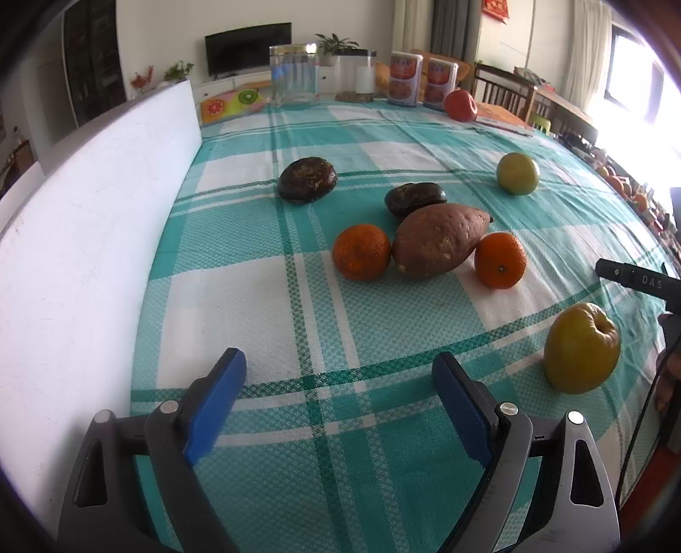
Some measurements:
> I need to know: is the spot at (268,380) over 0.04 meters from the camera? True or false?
true
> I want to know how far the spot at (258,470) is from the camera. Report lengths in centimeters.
8.2
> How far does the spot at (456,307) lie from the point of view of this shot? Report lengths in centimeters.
13.8
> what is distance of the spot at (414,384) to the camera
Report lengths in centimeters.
11.1
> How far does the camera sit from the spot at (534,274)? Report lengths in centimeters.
15.7
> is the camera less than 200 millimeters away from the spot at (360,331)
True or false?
true
